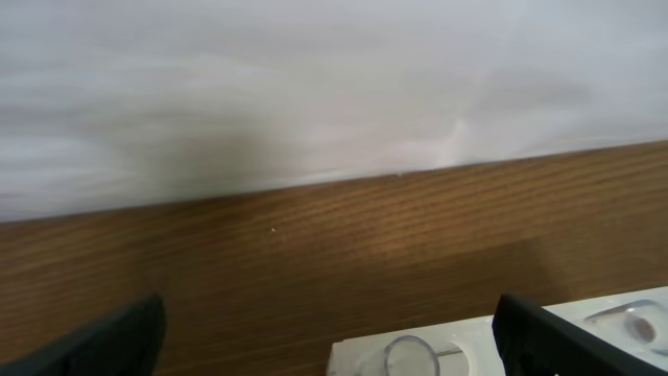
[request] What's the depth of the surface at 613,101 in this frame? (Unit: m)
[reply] 0.270 metres
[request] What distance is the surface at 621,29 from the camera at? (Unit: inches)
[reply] 8.4 inches
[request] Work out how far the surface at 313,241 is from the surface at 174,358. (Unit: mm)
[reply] 118 millimetres
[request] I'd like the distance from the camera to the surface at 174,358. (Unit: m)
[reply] 0.210 metres
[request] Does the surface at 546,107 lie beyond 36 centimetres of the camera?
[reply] No
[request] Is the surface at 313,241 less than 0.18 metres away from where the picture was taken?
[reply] No
